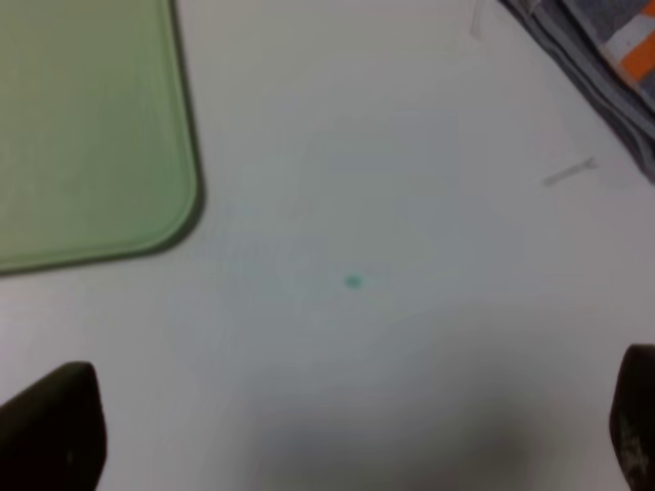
depth from camera for point <36, 159>
It's 292 millimeters away.
Between point <134, 307> and point <484, 439>, which is further from where the shot was taken?
Point <484, 439>, by depth.
At what distance from the camera does point <378, 476> appear?
About 330 millimeters from the camera.
Is point <180, 338> more distant from the camera than 200 millimeters? (yes/no)
Yes.
How distant is point <180, 338> from point <134, 307>?
roughly 26 millimeters
I want to know how far point <288, 125> is from the camera.
It's about 329 millimeters away.
Estimate, in the real 3D scene, the distance from point <386, 139> to point <378, 476>.
Close to 181 millimeters.
distance camera point <386, 139>
The depth is 345 millimeters.
